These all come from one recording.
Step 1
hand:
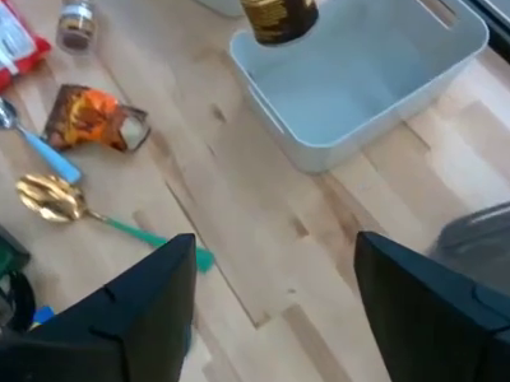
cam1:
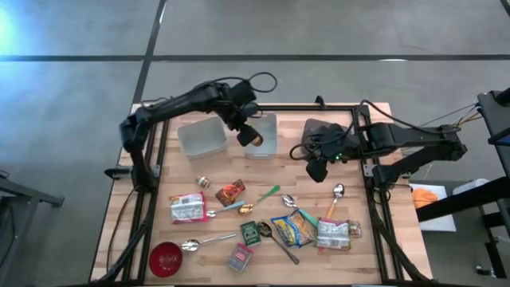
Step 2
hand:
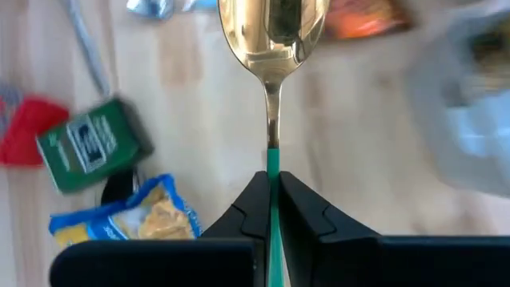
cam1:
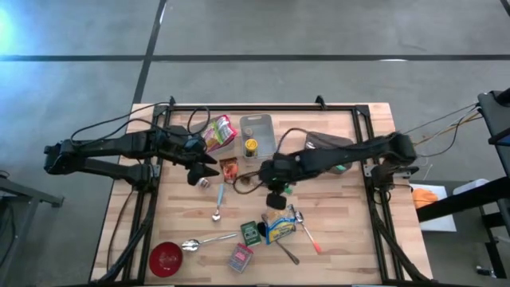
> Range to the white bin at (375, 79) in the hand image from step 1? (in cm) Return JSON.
{"result_cm": 42.9}
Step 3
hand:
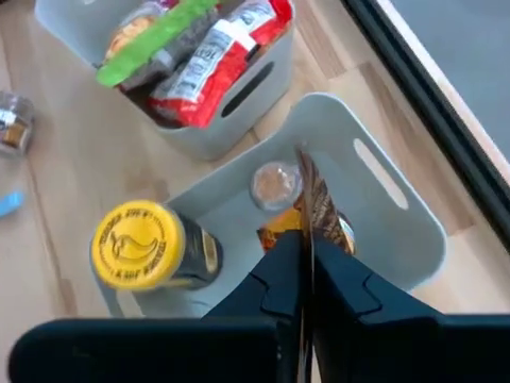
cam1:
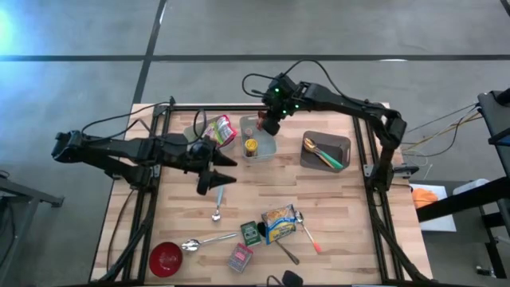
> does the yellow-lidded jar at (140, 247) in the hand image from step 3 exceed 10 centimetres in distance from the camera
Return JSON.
{"result": true}
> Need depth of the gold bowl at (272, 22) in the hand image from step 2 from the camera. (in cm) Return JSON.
{"result_cm": 9.5}
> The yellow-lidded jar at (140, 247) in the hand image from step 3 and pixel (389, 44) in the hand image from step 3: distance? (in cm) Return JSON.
{"result_cm": 27.7}
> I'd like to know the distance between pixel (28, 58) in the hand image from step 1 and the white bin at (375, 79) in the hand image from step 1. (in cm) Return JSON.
{"result_cm": 37.8}
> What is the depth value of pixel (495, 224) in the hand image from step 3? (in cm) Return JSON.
{"result_cm": 25.8}
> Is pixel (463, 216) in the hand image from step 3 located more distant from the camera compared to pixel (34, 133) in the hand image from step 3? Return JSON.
{"result": false}
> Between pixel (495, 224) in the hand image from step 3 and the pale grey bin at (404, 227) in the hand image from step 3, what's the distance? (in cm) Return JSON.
{"result_cm": 9.2}
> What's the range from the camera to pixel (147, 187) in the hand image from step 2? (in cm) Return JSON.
{"result_cm": 21.0}
